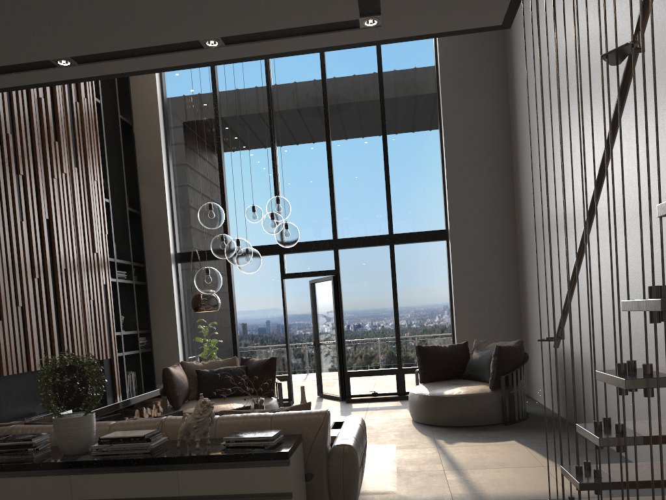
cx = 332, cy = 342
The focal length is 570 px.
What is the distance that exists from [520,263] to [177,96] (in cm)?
590

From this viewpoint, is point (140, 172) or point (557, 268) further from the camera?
point (140, 172)

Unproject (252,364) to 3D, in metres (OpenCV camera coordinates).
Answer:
(-1.04, 0.28, 7.34)

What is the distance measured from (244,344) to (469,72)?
526cm

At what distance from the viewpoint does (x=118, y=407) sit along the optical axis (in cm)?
712

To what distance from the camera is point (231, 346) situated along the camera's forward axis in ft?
29.9

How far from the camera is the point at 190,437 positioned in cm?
327

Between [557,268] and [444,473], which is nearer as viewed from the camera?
[444,473]

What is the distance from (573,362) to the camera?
7.18 feet

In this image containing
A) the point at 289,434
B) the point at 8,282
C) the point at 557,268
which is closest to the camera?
the point at 289,434

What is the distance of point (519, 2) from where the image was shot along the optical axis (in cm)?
248

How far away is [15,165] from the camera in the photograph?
573cm

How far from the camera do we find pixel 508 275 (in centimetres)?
833

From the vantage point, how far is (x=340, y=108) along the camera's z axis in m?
8.73

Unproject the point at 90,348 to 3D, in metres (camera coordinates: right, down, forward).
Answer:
(-2.91, 0.07, 6.84)

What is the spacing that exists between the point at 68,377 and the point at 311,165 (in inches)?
184

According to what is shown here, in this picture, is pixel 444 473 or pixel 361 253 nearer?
pixel 444 473

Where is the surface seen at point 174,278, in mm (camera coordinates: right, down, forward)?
(-2492, -1003, 8958)

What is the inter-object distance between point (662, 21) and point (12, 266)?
5747mm

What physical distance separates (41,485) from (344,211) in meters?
6.70

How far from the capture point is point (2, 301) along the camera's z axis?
5370 mm

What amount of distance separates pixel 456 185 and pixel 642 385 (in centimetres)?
723

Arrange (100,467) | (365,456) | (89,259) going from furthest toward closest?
(89,259)
(365,456)
(100,467)
